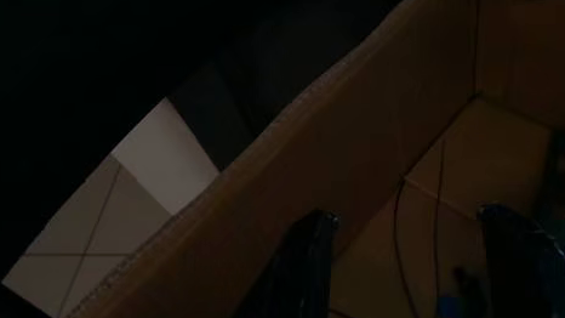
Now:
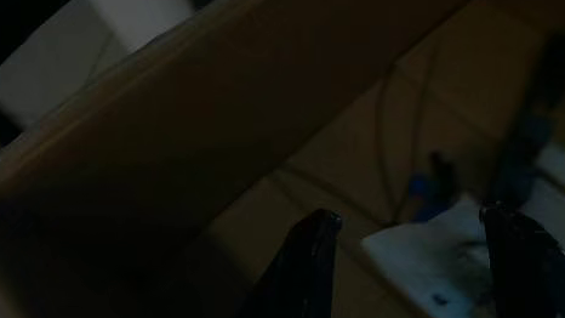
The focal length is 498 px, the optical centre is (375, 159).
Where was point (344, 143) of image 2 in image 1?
[366, 270]
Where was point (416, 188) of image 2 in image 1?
[446, 311]
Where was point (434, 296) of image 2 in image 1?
out of view
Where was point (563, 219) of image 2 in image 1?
out of view
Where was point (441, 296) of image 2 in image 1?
out of view
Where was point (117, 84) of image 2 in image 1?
[136, 272]
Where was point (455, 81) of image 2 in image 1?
[468, 190]
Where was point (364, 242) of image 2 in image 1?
out of view
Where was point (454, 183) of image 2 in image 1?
[484, 301]
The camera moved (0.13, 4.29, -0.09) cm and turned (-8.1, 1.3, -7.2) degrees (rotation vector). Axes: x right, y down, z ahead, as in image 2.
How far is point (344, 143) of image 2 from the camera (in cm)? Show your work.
In image 1: (366, 270)
Lens distortion: small
Corrected for the turn = (366, 270) rotated by (8.1, -1.3, 7.2) degrees = (346, 195)
Shift in y = 195 - 143 = 52 px
Pixels from centre = 195 - 159 = 36 px
Depth = (focal length * move down - pixels from centre * move ahead) / shift = (498 * 4.29 - 36 * (-0.09)) / 52 = (2136.42 - (-3.24)) / 52 = 2139.66 / 52 = 41.1 cm
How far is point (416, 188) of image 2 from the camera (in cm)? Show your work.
In image 1: (446, 311)
Lens distortion: small
Corrected for the turn = (446, 311) rotated by (8.1, -1.3, 7.2) degrees = (418, 243)
Shift in y = 243 - 188 = 55 px
Pixels from centre = 243 - 159 = 84 px
Depth = (focal length * move down - pixels from centre * move ahead) / shift = (498 * 4.29 - 84 * (-0.09)) / 55 = (2136.42 - (-7.56)) / 55 = 2143.98 / 55 = 39.0 cm
